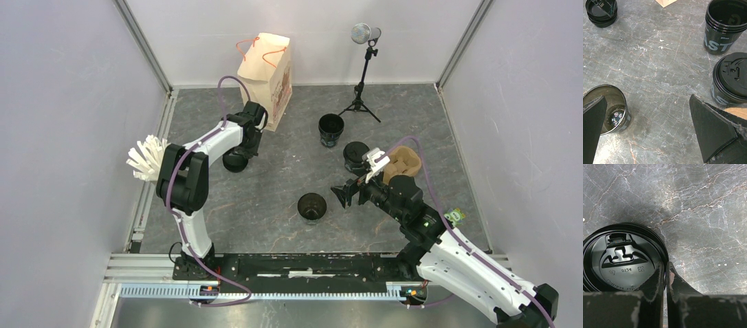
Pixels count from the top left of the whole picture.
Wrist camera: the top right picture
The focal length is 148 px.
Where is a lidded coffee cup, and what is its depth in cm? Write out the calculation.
Pixel: (742, 80)
Opposite edges: (738, 52), (744, 103)
Span in the image = sqrt((744 - 738)**2 + (103 - 52)**2) = 51 px
True span ~ 8.6 cm
Depth = focal length * true span / span in the image = 148 * 8.6 / 51 = 25.0 cm
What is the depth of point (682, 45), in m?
0.400
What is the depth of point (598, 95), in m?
0.280
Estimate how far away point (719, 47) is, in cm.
33.5
